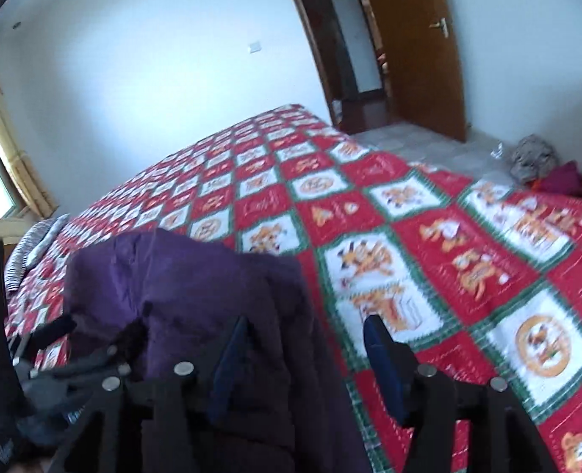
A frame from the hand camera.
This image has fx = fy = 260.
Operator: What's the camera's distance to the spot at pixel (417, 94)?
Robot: 1.859 meters.
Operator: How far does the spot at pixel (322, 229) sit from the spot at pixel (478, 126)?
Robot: 1.933 meters.
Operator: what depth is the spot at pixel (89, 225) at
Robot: 0.792 meters.
